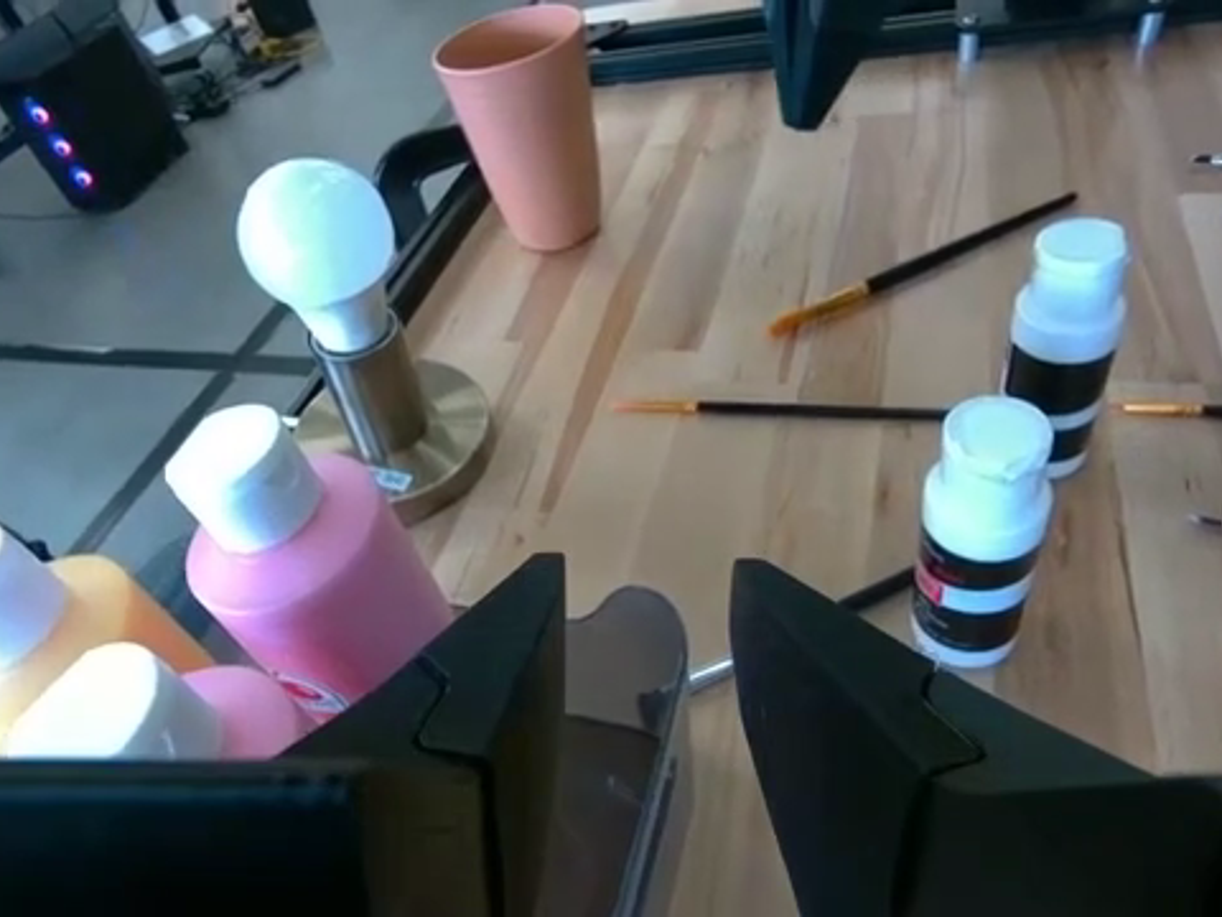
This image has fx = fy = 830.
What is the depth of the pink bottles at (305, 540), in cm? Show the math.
Physical size ≈ 4.7 cm
Opposite edges: (219, 620), (373, 478)
Size in pixels = √((373 − 219)² + (620 − 478)²) = 209 px
Depth = focal length × physical size / size in pixels = 830 × 4.7 / 209 = 18.7 cm
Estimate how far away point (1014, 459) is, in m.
0.211
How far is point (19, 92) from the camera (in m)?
2.735
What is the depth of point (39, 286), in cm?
274.1
